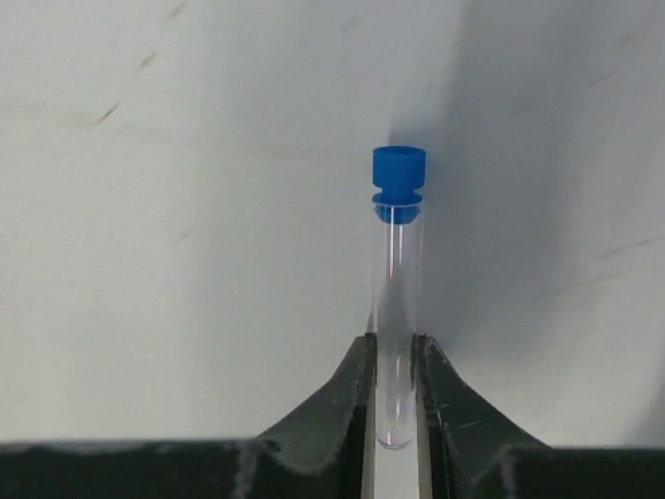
By my estimate, the blue-capped tube at (397, 165) is 12.4 centimetres from the camera.
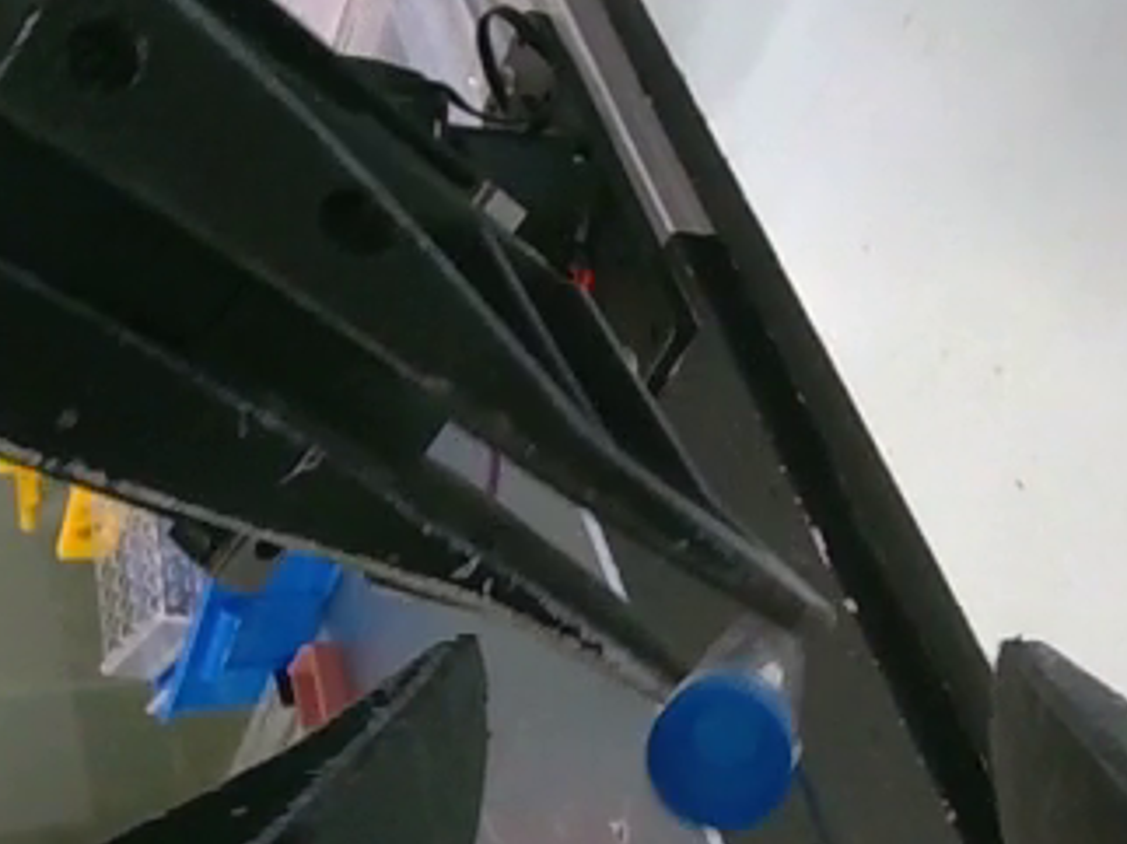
By my estimate, the blue cap at (722, 740) is 11.8 centimetres from the camera.
